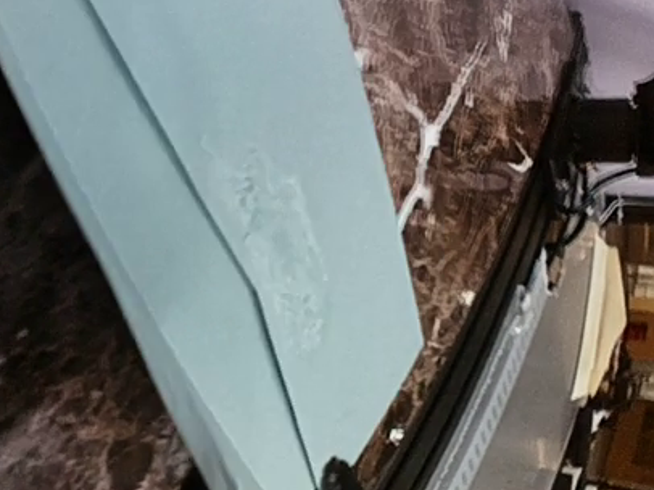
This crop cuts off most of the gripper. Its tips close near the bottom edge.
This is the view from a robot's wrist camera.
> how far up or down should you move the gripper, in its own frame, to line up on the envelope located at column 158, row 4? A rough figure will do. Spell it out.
seventy-seven millimetres up
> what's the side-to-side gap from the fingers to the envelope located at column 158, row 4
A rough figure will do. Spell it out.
twenty-six millimetres to the left
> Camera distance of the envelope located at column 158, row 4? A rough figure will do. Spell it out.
one hundred twenty-one millimetres
